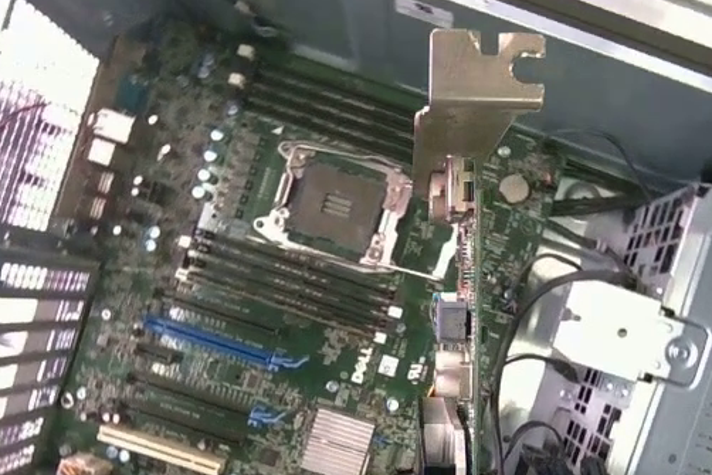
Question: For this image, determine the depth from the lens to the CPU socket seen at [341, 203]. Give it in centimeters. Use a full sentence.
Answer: In camera coordinates, the CPU socket seen at [341, 203] has a depth of 38.9 centimeters.

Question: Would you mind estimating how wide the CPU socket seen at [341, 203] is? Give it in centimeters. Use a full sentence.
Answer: For the CPU socket seen at [341, 203], the width is 8.6 centimeters.

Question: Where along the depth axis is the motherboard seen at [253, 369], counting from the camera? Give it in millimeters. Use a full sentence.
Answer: Seen from the camera, the motherboard seen at [253, 369] lies at a depth of 392 millimeters.

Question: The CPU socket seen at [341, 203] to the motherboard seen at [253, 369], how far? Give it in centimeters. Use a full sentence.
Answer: Going straight from the CPU socket seen at [341, 203] to the motherboard seen at [253, 369] covers 13.1 centimeters.

